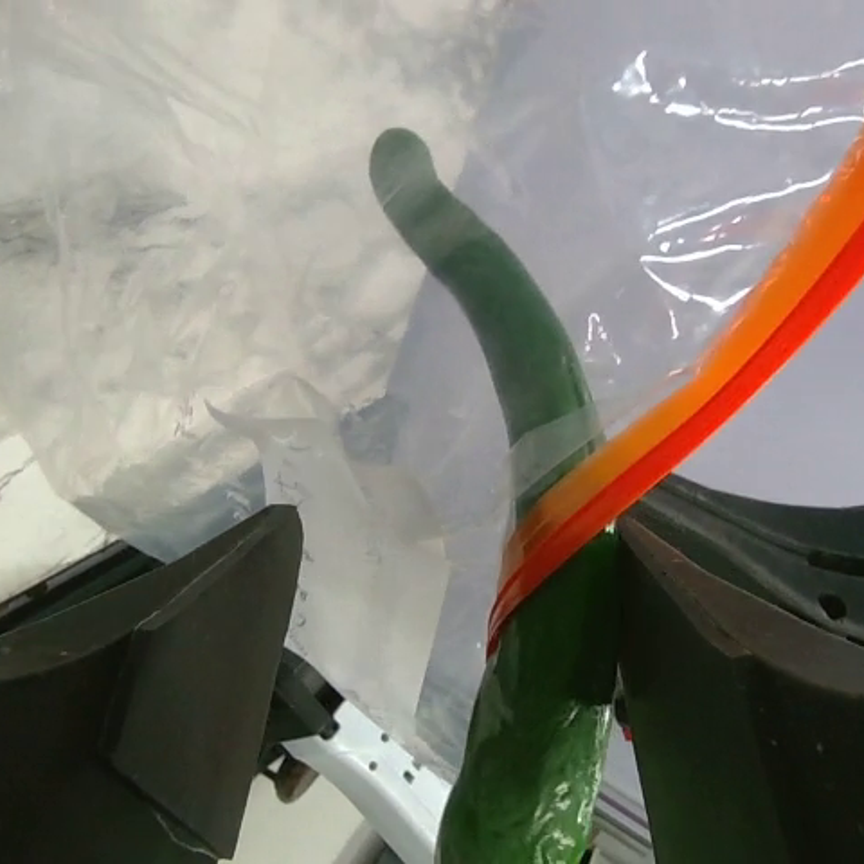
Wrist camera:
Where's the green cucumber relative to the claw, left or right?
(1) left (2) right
(2)
